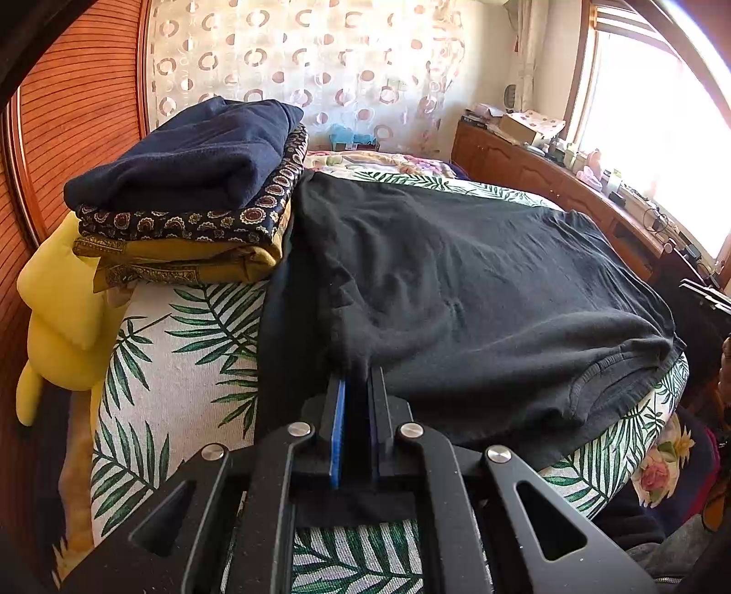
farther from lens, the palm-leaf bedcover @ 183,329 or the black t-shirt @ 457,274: black t-shirt
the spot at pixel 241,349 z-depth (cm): 15.1
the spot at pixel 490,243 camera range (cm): 24.4
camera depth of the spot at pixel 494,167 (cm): 152.9
